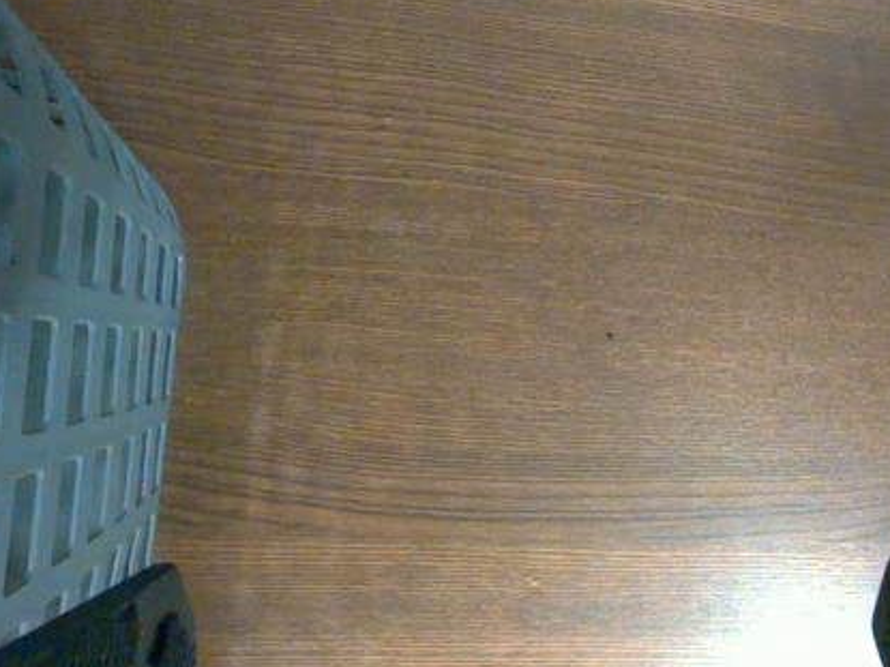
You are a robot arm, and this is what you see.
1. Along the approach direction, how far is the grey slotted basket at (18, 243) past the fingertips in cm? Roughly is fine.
7 cm
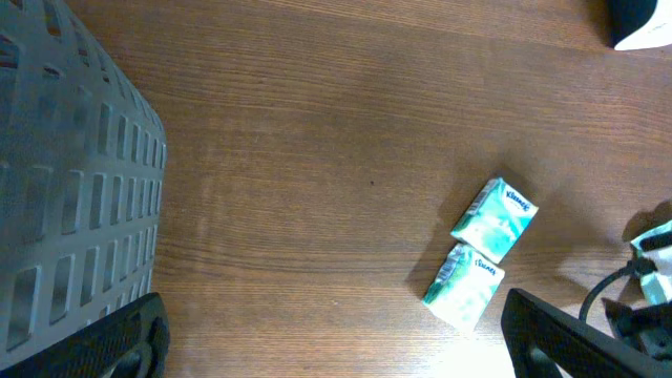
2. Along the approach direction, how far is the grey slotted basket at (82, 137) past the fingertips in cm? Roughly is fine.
7 cm
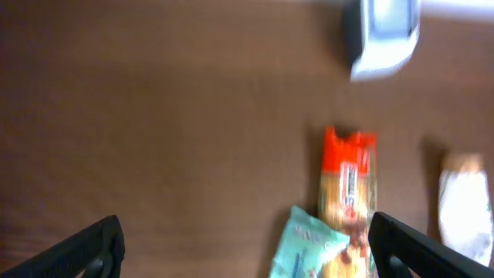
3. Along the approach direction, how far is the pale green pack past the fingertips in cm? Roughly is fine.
16 cm
